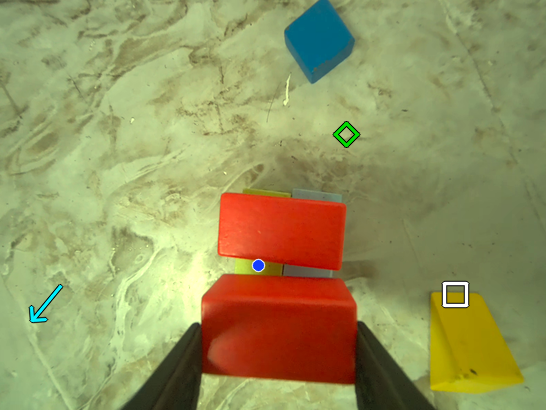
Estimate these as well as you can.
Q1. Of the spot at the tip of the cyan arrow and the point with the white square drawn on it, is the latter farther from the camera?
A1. No.

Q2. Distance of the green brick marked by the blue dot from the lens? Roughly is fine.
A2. 12 cm, roughly.

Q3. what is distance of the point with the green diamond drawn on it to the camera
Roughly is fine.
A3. It's roughly 14 cm from the lens.

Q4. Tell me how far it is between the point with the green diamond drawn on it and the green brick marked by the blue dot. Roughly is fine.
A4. Just about 9 cm.

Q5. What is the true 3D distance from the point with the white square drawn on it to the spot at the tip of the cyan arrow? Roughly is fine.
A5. About 30 cm apart.

